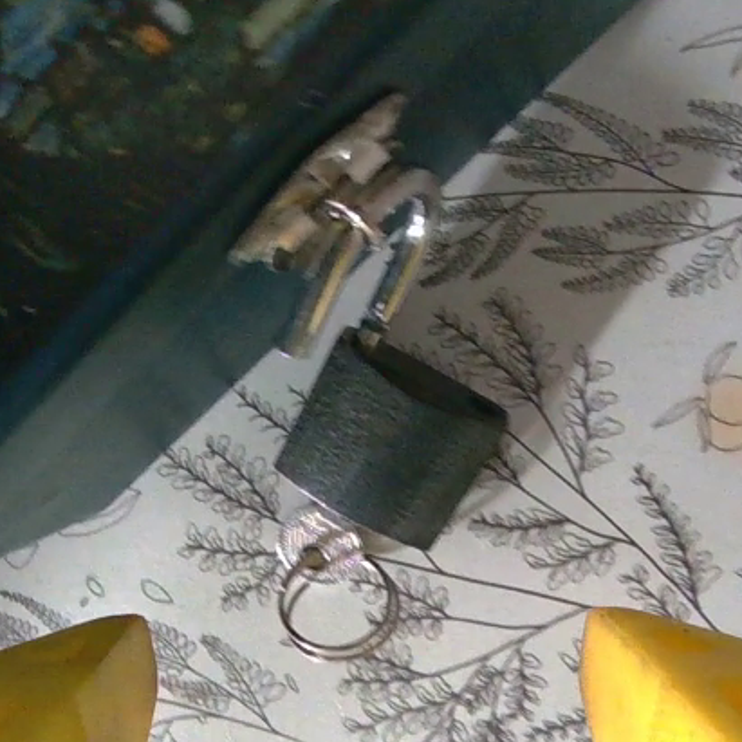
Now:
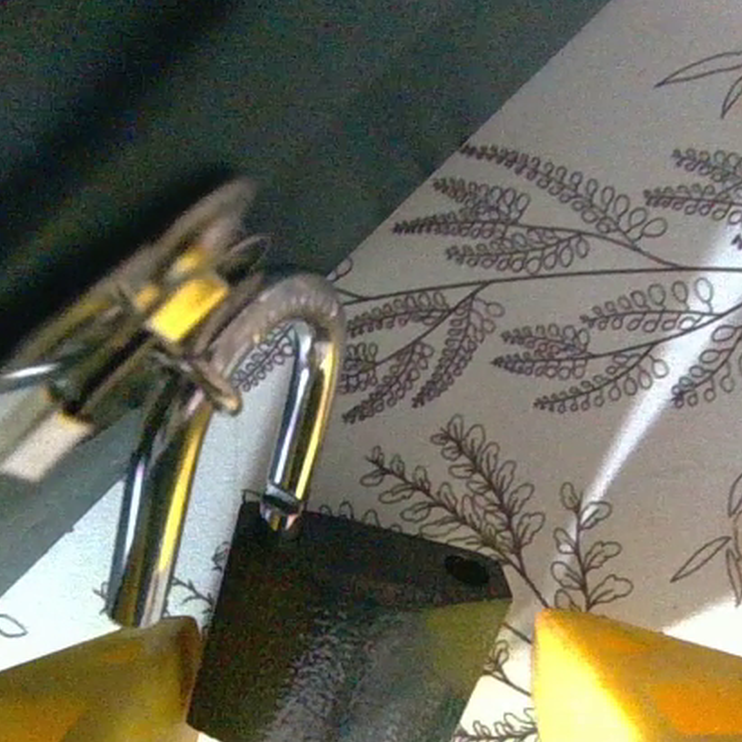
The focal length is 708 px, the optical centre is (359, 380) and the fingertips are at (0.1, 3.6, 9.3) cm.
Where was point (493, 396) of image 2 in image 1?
[531, 276]
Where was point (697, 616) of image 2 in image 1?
[672, 457]
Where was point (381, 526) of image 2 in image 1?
[438, 364]
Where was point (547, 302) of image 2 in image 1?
[579, 210]
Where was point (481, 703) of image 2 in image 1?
[499, 500]
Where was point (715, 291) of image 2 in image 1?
[711, 210]
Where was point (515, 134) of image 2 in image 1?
[570, 84]
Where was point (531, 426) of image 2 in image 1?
[557, 301]
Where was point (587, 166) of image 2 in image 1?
[620, 110]
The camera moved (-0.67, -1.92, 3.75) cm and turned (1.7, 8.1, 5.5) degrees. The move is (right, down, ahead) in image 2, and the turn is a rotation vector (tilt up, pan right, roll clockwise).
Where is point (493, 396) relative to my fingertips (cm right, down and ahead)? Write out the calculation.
Match in image 1: (531, 276)
Lens distortion: small
Without the rotation = (531, 276) rotated by (-1.7, -8.1, -5.5) degrees = (418, 289)
Shift in y = 289 - 396 = -107 px
Pixels from centre = 289 - 380 = -91 px
Depth = (focal length * move down - pixels from centre * move ahead) / shift = (708 * (-1.92) - (-91) * 3.75) / (-107) = (-1359.36 - (-341.25)) / (-107) = -1018.11 / (-107) = 9.5 cm
Right of the camera = (x - centre x) * depth / focal length = (493 - 359) * 9.5 / 708 = 1.8 cm
Down from the camera = (y - centre y) * depth / focal length = (396 - 380) * 9.5 / 708 = 0.2 cm
From the fingertips = (right, down, depth) - fingertips = (1.8, 0.2, 9.5) - (0.1, 3.6, 9.3) = (1.7, -3.4, 0.2) cm
Would closing now pinch that exact spot? no
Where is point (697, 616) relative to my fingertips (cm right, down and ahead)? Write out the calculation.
Match in image 1: (672, 457)
Lens distortion: small
Without the rotation = (672, 457) rotated by (-1.7, -8.1, -5.5) degrees = (566, 450)
Shift in y = 450 - 616 = -166 px
Pixels from centre = 450 - 380 = 70 px
Depth = (focal length * move down - pixels from centre * move ahead) / shift = (708 * (-1.92) - 70 * 3.75) / (-166) = (-1359.36 - 262.5) / (-166) = -1621.86 / (-166) = 9.8 cm
Right of the camera = (x - centre x) * depth / focal length = (697 - 359) * 9.8 / 708 = 4.7 cm
Down from the camera = (y - centre y) * depth / focal length = (616 - 380) * 9.8 / 708 = 3.3 cm
From the fingertips = (right, down, depth) - fingertips = (4.7, 3.3, 9.8) - (0.1, 3.6, 9.3) = (4.6, -0.3, 0.5) cm
Would closing now pinch that exact spot? maybe
